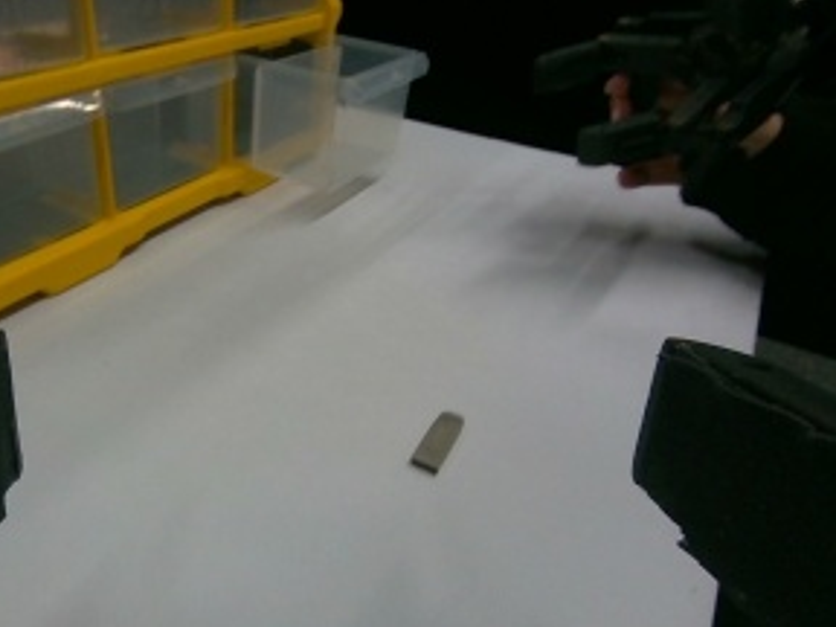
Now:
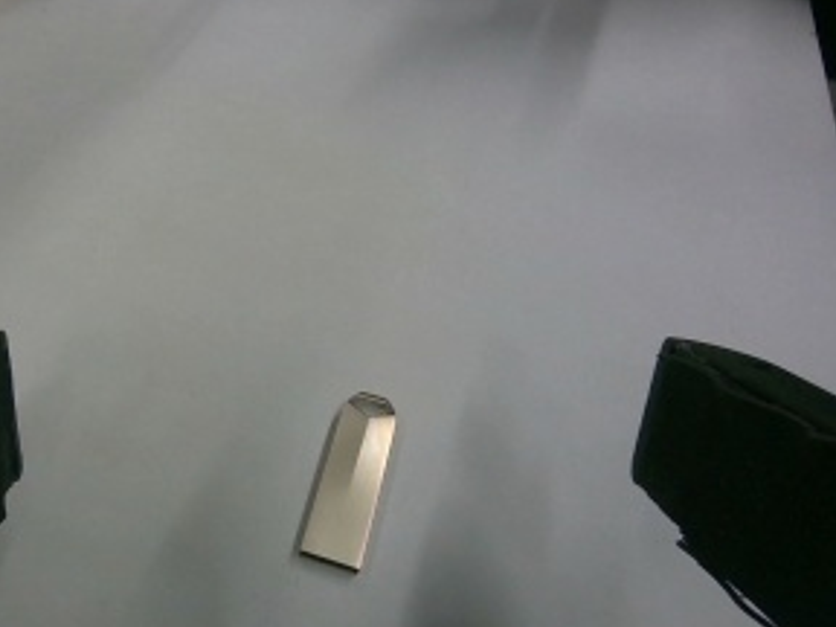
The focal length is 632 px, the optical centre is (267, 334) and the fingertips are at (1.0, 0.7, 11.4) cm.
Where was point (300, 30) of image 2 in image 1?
[444, 254]
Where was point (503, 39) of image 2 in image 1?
[562, 267]
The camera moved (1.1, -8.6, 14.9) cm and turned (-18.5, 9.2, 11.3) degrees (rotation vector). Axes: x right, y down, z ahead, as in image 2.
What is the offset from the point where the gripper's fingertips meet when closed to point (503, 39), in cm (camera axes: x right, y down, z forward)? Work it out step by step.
In image 1: (562, 267)
Lens distortion: small
With the camera's turn undone = (562, 267) rotated by (18.5, -9.2, -11.3) degrees = (430, 6)
Shift in x = 430 - 503 = -73 px
Pixels from centre = 430 - 267 = 163 px
Depth = (focal length * move right - pixels from centre * move ahead) / shift = (632 * 1.1 - 163 * 14.9) / (-73) = (695.2 - 2428.7) / (-73) = -1733.5 / (-73) = 23.7 cm
Right of the camera = (x - centre x) * depth / focal length = (503 - 267) * 23.7 / 632 = 8.8 cm
Down from the camera = (y - centre y) * depth / focal length = (39 - 334) * 23.7 / 632 = -11.1 cm
Offset = (right, down, depth) - fingertips = (8.8, -11.1, 23.7) - (1.0, 0.7, 11.4) = (7.8, -11.8, 12.3) cm
Would the fingertips close on that exact spot? no
